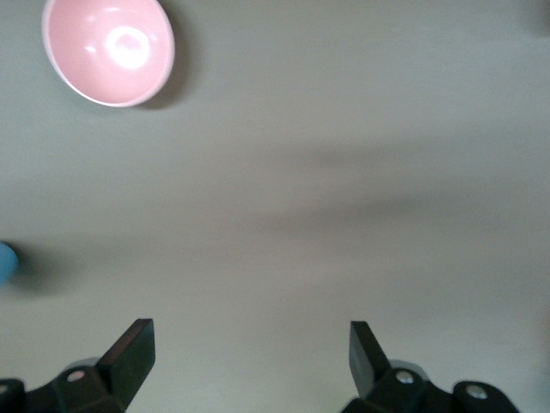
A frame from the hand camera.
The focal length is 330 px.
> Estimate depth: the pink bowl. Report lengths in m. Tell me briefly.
0.405 m, roughly.
